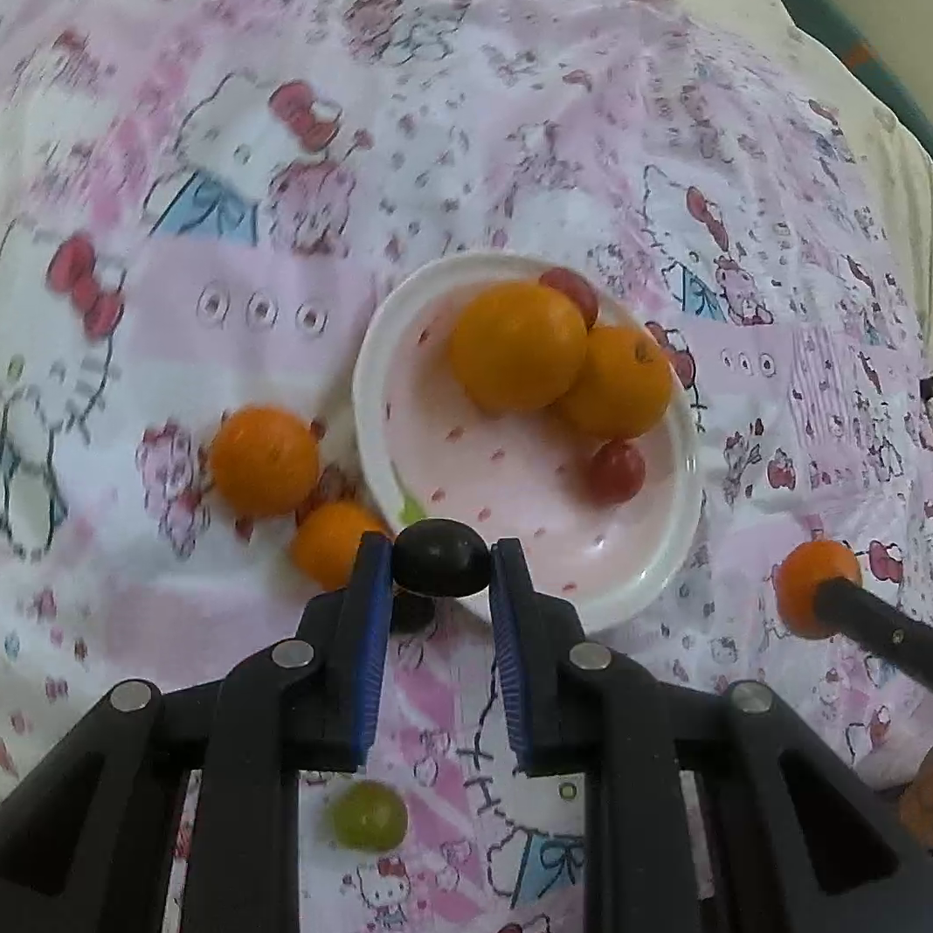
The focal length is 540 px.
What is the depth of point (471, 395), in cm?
26.8
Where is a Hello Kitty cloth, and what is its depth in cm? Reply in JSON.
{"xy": [85, 250], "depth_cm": 18.7}
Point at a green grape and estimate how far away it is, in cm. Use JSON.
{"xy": [369, 816], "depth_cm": 16.4}
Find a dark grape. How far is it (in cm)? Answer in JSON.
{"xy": [439, 556], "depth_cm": 11.5}
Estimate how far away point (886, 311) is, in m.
0.491
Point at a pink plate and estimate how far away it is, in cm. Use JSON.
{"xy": [626, 582], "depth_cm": 24.6}
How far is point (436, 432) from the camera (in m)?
0.254
